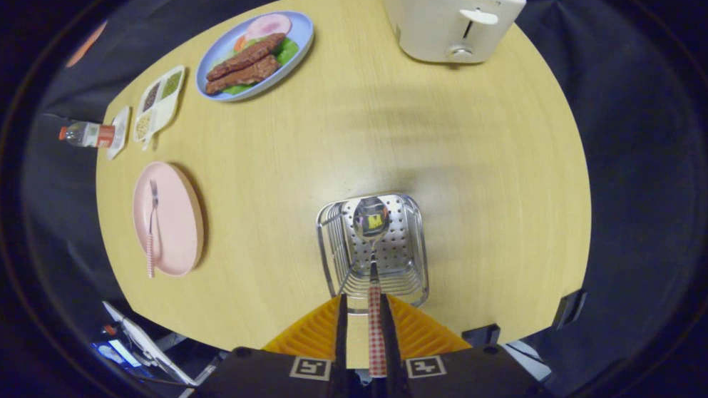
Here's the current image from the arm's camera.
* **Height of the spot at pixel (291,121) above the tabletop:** 0.0 cm
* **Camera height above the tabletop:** 26.6 cm
